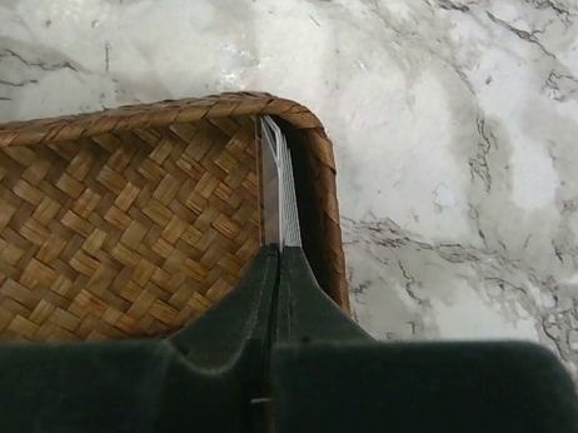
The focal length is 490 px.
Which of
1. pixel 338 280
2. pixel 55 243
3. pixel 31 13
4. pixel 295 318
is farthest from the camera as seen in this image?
pixel 55 243

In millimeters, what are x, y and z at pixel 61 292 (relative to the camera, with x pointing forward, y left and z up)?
(231, 105, -35)

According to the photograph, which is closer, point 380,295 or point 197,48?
point 197,48

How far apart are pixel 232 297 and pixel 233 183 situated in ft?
0.443

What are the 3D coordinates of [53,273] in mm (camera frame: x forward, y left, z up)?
(228, 108, -26)

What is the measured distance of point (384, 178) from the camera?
0.251 m

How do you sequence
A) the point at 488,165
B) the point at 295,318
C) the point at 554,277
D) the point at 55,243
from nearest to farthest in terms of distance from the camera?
the point at 295,318 < the point at 55,243 < the point at 488,165 < the point at 554,277

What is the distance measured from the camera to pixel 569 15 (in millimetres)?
248

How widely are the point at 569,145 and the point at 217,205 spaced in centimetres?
19.8

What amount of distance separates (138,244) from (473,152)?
17.7cm

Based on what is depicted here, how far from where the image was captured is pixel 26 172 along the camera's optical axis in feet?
0.704

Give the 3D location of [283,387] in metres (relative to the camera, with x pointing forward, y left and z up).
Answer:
(0.032, 0.000, -0.011)

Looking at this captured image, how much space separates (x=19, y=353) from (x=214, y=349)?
4.2cm

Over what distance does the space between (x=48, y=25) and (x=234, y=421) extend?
0.668 feet

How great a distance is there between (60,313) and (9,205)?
0.055 m

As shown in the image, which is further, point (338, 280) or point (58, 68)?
point (58, 68)

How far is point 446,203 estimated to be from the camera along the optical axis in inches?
10.29

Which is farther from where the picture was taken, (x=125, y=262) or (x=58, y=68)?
(x=125, y=262)

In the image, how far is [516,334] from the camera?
294mm

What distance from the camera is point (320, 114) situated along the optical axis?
0.235 m

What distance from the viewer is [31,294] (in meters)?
0.229

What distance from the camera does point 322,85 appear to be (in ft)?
0.760

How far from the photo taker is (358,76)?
23.4 cm
